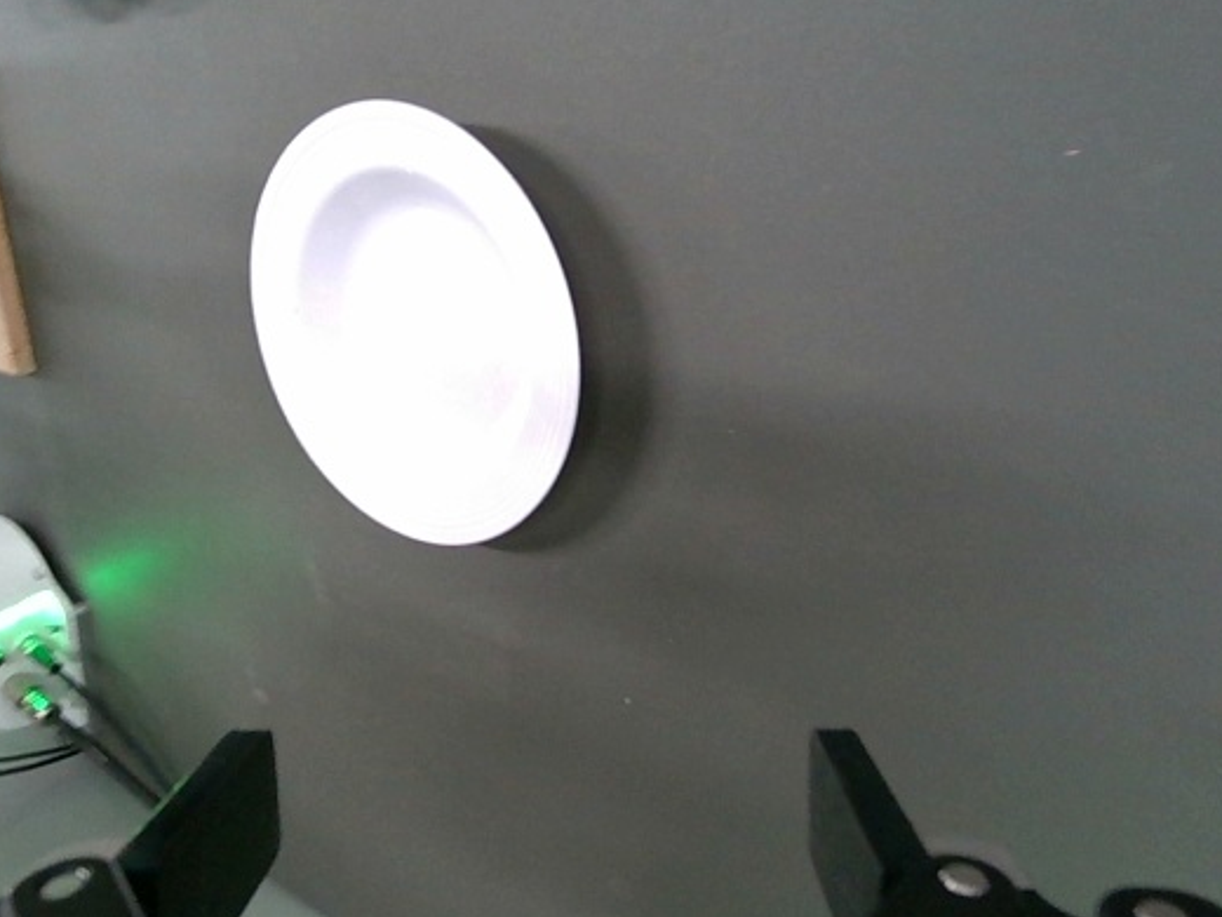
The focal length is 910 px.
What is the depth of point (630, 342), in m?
0.412
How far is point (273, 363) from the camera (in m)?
0.510
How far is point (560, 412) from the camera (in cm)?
40.6
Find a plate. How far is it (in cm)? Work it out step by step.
Position in the image: (417, 323)
Opposite edges: (344, 107), (488, 540)
Size in the image = √((488 - 344)² + (540 - 107)²) = 456 px
Physical size ≈ 21.6 cm
Depth = focal length × physical size / size in the image = 910 × 21.6 / 456 = 43.1 cm
